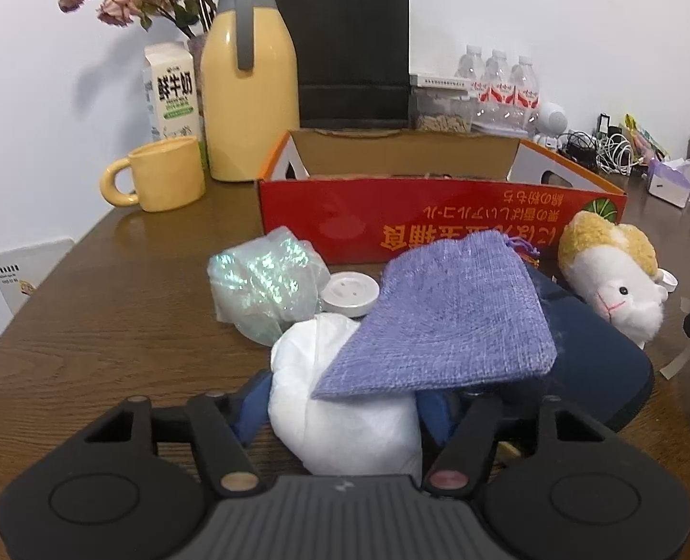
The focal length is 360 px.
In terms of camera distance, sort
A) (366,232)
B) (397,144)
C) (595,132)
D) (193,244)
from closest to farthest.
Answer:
1. (366,232)
2. (193,244)
3. (397,144)
4. (595,132)

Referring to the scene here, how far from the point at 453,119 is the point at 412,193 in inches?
16.69

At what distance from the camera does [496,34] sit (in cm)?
58.8

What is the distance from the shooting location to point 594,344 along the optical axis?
0.426 feet

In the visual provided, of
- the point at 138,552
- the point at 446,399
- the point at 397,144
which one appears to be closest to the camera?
the point at 138,552

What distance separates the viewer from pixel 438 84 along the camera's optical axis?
512mm

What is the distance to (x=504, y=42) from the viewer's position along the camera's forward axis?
597 millimetres

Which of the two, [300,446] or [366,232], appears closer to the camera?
[300,446]

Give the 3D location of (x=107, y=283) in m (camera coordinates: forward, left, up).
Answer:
(0.265, 0.209, -0.002)

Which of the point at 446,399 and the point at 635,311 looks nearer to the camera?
the point at 446,399

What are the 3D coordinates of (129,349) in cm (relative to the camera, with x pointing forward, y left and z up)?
(19.9, 14.1, -4.4)

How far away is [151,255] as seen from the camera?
1.001 ft

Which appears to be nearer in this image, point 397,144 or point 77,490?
point 77,490

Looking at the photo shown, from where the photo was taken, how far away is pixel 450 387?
11.0 cm

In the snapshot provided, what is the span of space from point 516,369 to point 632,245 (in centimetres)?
19.8

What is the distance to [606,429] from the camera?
0.067 m

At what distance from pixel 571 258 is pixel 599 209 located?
7.9cm

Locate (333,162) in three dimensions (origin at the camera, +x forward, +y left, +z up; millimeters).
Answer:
(452, 14, 153)

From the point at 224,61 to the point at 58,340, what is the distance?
37.6 cm

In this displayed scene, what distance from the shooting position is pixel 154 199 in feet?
1.281

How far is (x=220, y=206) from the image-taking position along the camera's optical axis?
399mm

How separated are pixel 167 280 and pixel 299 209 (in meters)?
0.124

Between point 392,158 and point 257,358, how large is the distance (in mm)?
349
